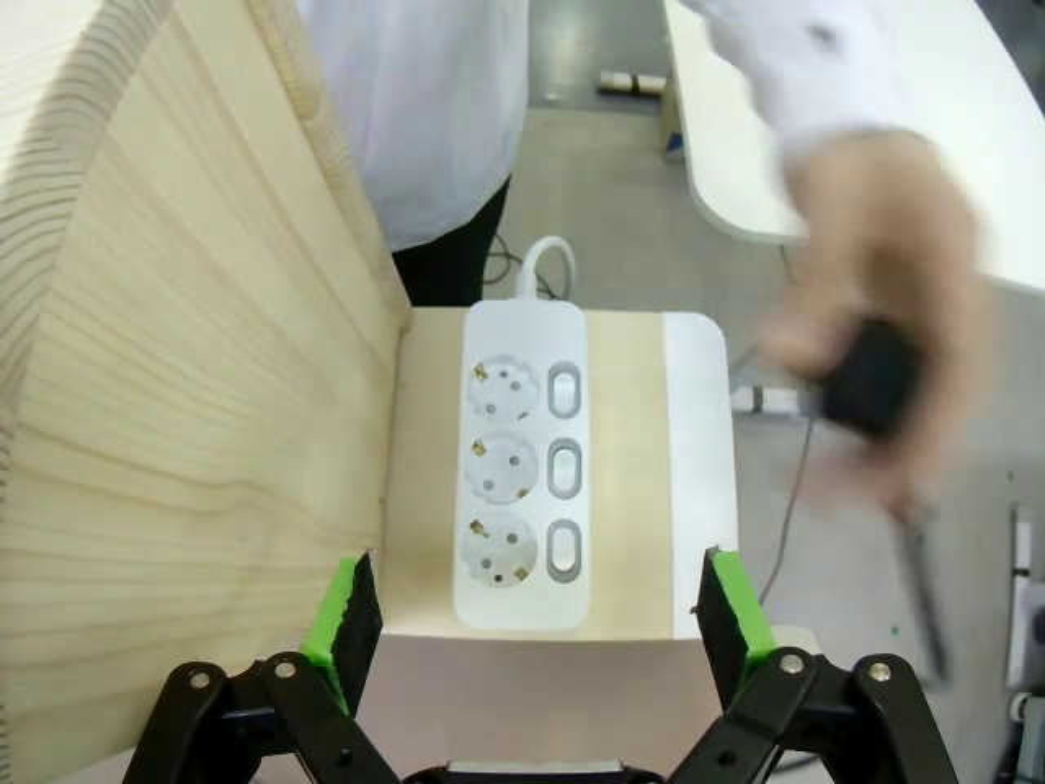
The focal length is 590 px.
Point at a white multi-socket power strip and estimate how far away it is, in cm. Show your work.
Position in the image: (520, 526)
Edge pixels: (521, 299), (521, 629)
Size in pixels = 629 − 299 = 330 px
True size ≈ 17.4 cm
Depth = focal length × true size / size in pixels = 590 × 17.4 / 330 = 31.1 cm
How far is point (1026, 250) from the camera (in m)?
0.47
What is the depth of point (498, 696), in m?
0.35
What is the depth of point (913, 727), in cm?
6.8
